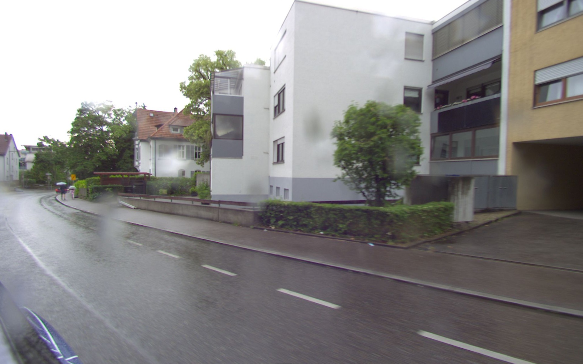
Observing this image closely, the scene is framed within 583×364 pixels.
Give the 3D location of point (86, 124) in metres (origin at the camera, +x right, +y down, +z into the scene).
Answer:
(-31.29, -8.60, 47.35)

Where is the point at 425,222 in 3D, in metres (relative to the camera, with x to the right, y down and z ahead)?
(3.36, 0.98, 7.35)

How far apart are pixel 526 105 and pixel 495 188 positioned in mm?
3456

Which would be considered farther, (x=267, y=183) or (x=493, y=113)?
(x=267, y=183)

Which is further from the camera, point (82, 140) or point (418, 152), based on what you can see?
point (82, 140)

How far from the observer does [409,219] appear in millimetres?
7075

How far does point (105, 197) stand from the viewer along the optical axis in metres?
26.7

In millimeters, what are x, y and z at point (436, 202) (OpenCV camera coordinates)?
(4045, 572, 8218)

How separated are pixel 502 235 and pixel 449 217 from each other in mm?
1394

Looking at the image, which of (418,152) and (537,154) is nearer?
(418,152)

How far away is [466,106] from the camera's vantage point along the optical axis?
47.5 feet

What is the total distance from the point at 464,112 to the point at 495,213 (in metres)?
5.37

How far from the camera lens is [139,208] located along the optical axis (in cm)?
1696

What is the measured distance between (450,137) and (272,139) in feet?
34.1

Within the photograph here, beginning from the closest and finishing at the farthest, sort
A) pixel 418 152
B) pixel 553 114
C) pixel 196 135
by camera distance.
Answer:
pixel 418 152, pixel 553 114, pixel 196 135

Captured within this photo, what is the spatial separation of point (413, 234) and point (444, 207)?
1306 mm

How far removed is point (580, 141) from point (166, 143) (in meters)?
41.6

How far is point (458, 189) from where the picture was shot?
27.3 feet

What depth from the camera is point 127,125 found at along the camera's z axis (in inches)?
2101

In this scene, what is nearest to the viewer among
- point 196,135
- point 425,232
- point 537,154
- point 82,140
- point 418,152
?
point 425,232

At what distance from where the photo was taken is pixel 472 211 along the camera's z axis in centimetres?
849

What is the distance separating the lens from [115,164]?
183 ft

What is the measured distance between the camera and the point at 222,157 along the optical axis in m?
19.5
